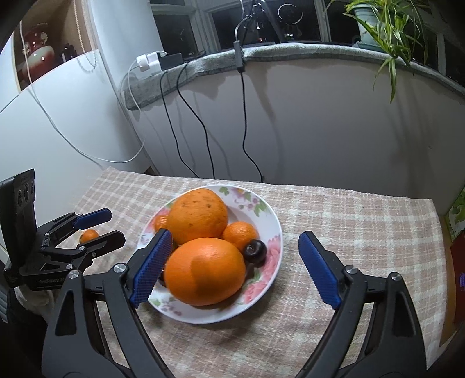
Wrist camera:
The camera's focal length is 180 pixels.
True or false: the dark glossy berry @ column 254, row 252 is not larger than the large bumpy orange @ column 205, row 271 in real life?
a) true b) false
a) true
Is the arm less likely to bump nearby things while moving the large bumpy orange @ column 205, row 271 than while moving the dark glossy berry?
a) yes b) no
b) no
